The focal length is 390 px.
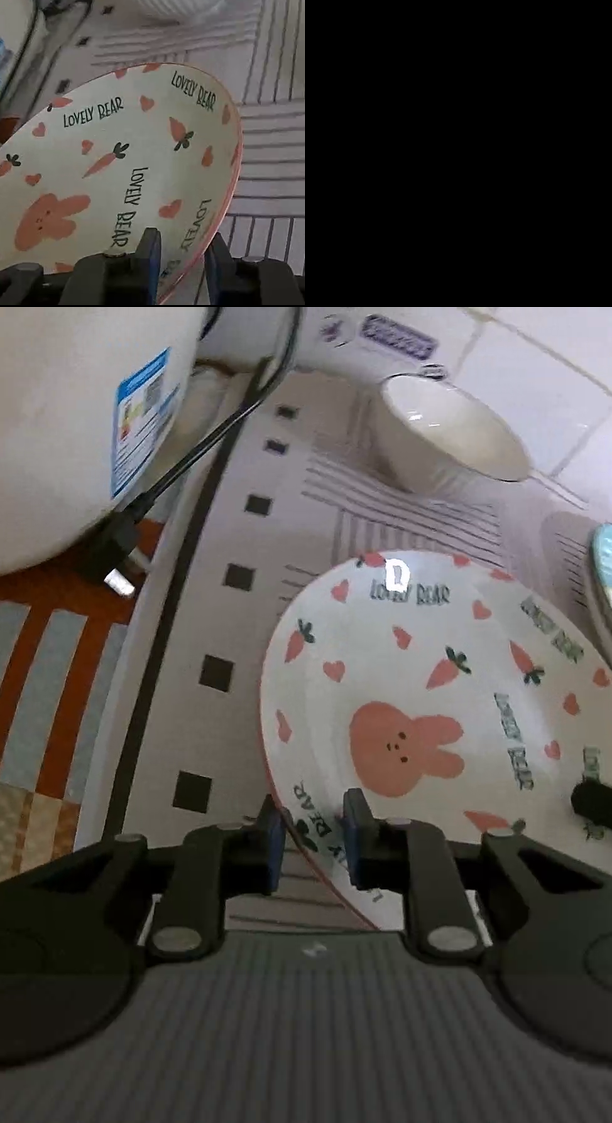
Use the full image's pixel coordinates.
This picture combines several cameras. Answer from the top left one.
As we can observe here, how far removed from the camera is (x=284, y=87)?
235mm

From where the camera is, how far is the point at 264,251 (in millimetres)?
181

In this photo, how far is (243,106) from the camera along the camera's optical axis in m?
0.243

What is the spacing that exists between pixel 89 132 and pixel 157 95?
5.3 centimetres

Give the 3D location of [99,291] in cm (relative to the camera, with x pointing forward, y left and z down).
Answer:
(8.0, 1.1, 2.9)

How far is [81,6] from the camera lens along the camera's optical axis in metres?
0.456

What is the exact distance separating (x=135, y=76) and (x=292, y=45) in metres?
0.110

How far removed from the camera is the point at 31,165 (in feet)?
0.841

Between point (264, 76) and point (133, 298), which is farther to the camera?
point (264, 76)

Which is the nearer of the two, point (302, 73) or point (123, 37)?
point (302, 73)

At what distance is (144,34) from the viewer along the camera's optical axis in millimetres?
348

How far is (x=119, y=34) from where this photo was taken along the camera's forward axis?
0.369m

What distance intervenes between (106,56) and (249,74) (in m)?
0.150

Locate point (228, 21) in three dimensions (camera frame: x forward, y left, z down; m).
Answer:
(0.303, -0.059, -0.104)

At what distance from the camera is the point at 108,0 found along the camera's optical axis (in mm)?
431

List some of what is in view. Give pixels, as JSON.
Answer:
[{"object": "bunny plate", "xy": [104, 176]}]

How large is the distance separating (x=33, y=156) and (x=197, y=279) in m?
0.136

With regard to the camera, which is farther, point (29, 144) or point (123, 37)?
point (123, 37)
